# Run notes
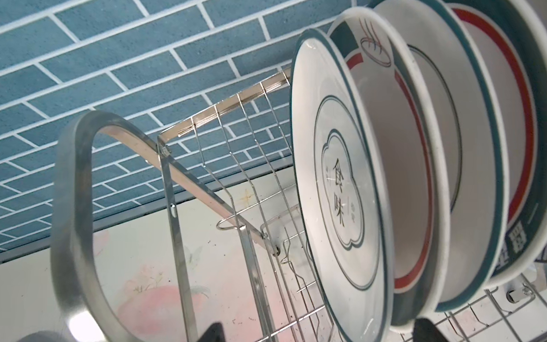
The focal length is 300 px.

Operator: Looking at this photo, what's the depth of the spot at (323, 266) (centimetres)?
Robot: Estimated at 23.7 cm.
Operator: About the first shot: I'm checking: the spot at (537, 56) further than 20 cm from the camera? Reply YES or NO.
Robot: NO
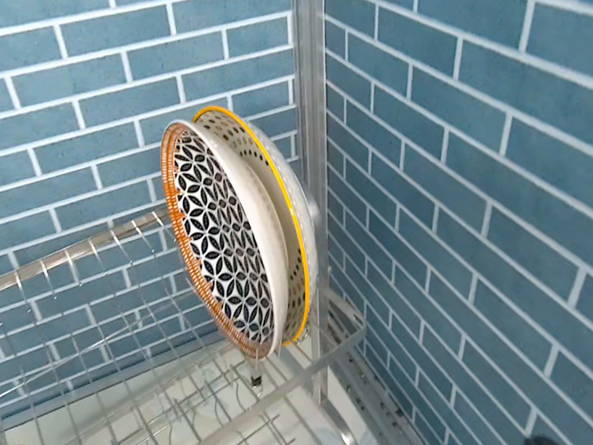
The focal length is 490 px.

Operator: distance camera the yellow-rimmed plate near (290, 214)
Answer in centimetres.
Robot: The yellow-rimmed plate near (290, 214) sits about 35.3 cm away.
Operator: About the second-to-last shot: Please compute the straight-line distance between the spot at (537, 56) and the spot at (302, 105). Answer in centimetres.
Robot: ~14.4 cm
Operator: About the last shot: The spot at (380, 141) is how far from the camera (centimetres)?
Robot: 58.7 cm from the camera.
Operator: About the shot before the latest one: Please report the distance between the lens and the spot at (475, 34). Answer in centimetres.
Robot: Depth: 13.3 cm.
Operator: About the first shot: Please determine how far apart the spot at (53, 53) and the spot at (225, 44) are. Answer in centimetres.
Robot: Around 20.0 cm, point to point.
